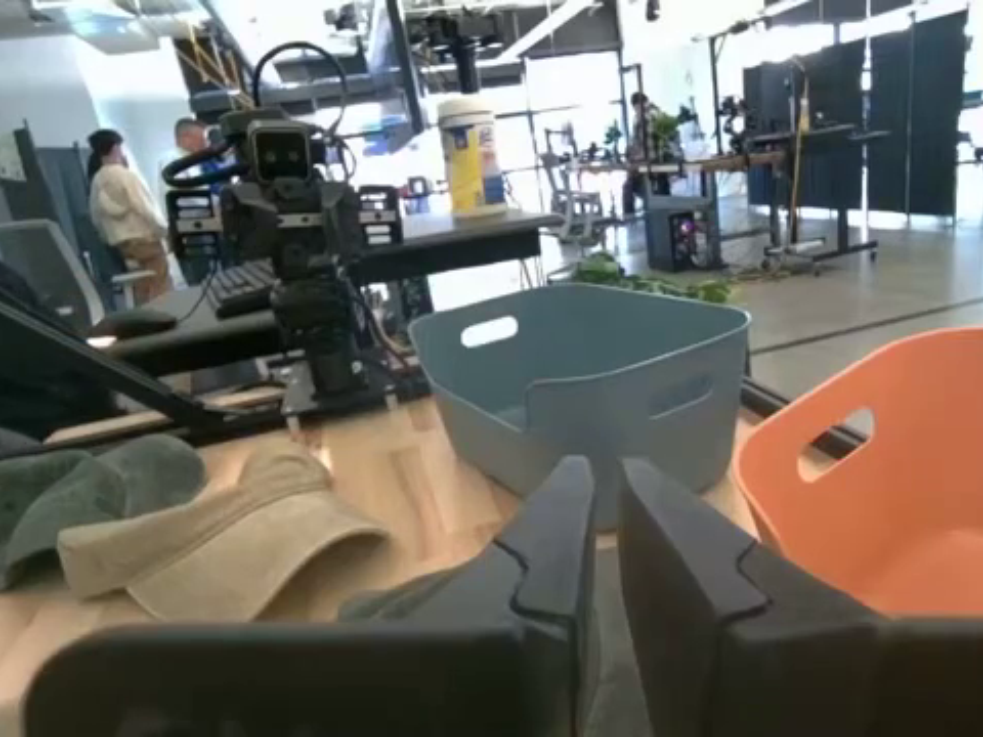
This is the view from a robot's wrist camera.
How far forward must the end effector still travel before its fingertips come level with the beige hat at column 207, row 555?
~10.1 inches
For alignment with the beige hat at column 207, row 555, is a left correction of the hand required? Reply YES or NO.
YES
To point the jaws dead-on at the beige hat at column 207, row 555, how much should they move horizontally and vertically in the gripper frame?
8.9 inches to the left, 7.9 inches down
